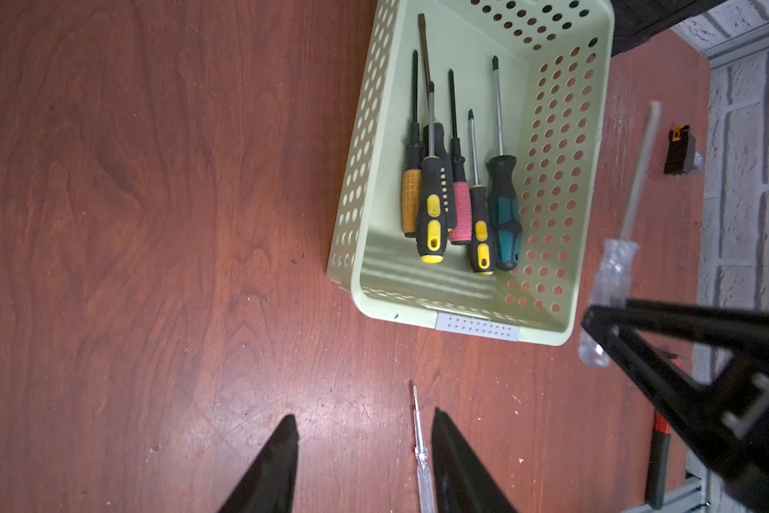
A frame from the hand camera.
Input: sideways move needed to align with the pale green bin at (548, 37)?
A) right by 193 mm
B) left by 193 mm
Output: A
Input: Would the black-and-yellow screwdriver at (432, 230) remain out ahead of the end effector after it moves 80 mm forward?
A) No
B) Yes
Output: B
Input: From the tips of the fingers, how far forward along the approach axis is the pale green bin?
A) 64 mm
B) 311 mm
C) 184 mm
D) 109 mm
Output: B
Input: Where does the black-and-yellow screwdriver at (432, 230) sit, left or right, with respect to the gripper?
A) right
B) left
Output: A
